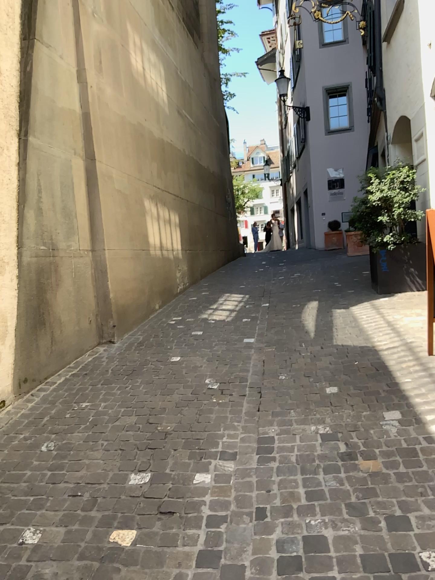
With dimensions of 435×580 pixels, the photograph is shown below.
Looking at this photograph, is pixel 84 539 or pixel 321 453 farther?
pixel 321 453

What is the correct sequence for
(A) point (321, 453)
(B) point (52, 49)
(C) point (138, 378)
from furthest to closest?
1. (B) point (52, 49)
2. (C) point (138, 378)
3. (A) point (321, 453)

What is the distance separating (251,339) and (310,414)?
5.87 ft

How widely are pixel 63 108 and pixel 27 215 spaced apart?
1.29m

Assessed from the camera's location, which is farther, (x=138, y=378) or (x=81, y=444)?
(x=138, y=378)

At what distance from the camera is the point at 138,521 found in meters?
2.18

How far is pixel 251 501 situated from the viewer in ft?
7.41

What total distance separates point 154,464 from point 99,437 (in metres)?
0.51

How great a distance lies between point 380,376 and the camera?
11.4ft

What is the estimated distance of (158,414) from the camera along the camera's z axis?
3232 millimetres

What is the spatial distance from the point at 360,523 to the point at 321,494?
0.80ft

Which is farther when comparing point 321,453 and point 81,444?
point 81,444

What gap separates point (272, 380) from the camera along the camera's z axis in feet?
12.1

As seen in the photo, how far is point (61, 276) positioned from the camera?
4316 mm

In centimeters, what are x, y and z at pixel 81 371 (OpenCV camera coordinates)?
(-117, 71, 416)

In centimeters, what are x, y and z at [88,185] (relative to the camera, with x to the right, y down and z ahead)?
(-130, -103, 488)

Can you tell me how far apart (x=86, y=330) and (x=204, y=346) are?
1.16 m

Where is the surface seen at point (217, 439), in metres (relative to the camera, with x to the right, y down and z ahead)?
(-0.01, 0.88, 2.85)

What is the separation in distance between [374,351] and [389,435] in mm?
1420

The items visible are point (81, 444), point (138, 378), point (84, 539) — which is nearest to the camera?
point (84, 539)

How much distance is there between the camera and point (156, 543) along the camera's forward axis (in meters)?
2.03

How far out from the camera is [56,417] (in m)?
3.29

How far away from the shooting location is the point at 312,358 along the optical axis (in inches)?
161
